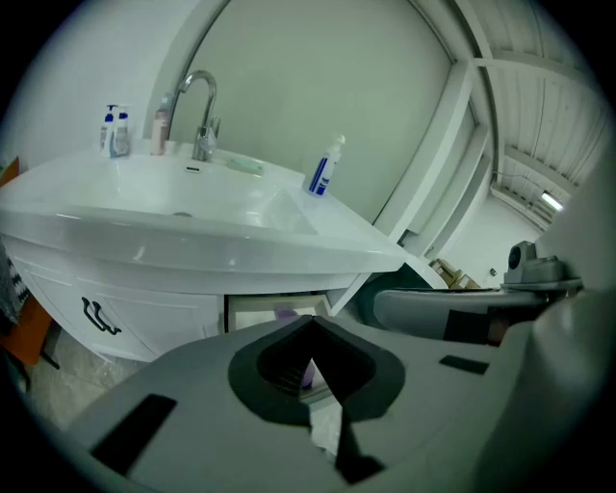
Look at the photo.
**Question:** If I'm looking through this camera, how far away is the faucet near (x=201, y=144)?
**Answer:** ~32.4 centimeters

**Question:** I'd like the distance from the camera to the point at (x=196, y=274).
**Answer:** ~16.6 centimeters

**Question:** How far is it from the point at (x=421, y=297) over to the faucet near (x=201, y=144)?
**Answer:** ~56.9 centimeters

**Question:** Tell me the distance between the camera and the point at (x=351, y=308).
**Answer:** ~117.4 centimeters

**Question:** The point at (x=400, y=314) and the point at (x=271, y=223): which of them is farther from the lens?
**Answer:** The point at (x=271, y=223)

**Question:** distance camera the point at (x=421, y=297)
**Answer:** ~6.2 centimeters

